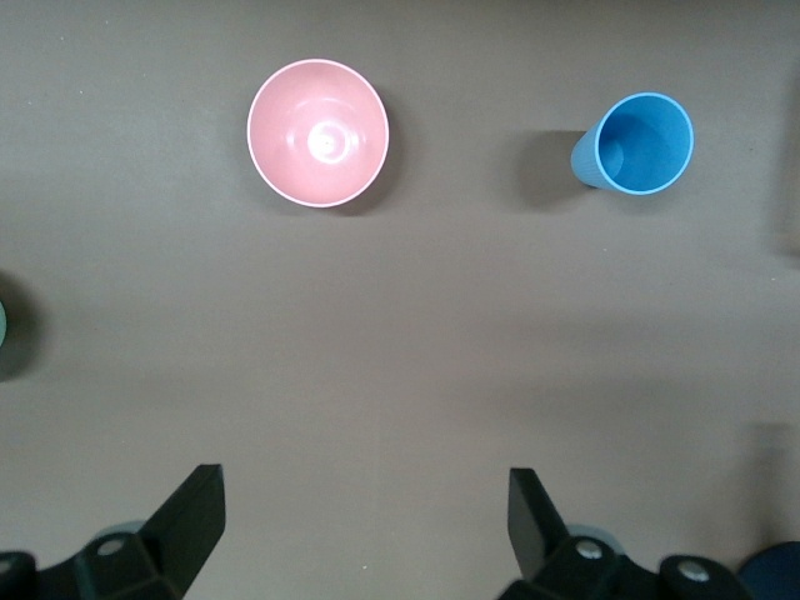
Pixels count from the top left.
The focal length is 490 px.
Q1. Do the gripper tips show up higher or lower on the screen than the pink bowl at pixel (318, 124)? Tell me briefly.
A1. In the photo, the gripper tips appear lower than the pink bowl at pixel (318, 124).

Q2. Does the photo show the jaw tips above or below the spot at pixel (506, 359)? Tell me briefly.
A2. The jaw tips appear below the spot at pixel (506, 359) in the photo.

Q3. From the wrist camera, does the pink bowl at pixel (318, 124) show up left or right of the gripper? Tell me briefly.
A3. Left, judging by the image.

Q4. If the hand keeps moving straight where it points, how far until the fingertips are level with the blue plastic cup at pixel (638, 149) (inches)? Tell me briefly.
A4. Close to 13.1in.

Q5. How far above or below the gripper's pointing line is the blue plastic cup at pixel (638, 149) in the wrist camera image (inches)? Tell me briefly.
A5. Should be 6.8in up.

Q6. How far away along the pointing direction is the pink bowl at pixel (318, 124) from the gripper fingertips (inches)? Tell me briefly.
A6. Looks like 14.0in.

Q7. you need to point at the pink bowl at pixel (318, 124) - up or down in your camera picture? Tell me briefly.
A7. Nudge it up.

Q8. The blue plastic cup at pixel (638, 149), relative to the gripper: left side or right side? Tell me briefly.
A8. Confirmed: right.

